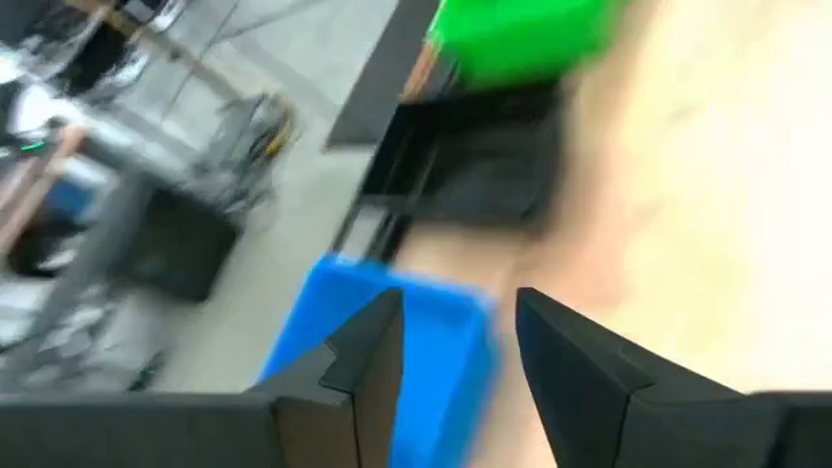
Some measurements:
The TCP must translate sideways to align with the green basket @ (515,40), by 71 mm to the right.
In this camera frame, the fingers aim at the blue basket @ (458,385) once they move down.
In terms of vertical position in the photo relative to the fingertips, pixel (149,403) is further down.
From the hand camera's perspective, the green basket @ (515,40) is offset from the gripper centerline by 92 mm up.
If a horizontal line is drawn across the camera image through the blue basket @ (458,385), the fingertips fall above it.
